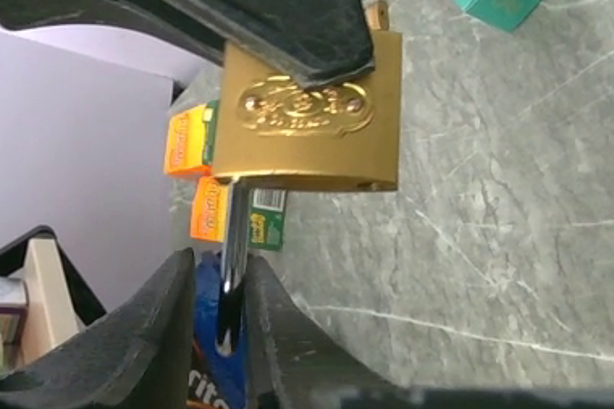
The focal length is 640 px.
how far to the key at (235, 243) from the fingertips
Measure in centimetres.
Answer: 1.5 centimetres
